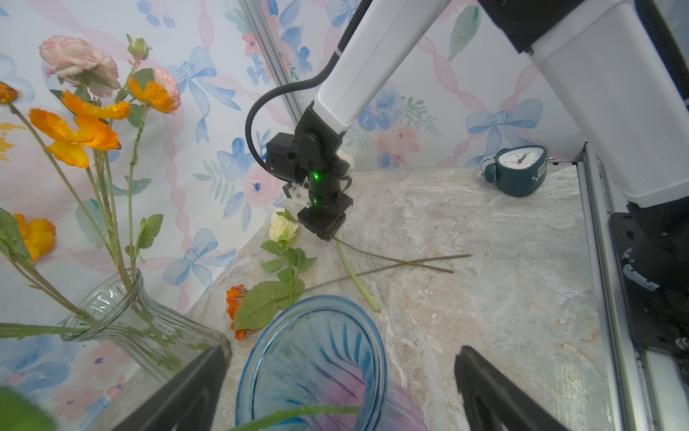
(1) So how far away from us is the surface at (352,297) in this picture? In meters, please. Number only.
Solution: 0.434
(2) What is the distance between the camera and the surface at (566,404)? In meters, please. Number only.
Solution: 0.253
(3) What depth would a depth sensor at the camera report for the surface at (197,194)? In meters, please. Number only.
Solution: 0.593
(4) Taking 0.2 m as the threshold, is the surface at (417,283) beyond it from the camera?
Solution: Yes.
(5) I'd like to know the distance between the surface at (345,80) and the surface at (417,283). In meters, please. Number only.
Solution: 0.310
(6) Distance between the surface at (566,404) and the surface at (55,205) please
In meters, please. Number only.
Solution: 0.772
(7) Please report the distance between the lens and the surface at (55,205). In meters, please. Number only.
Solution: 0.414
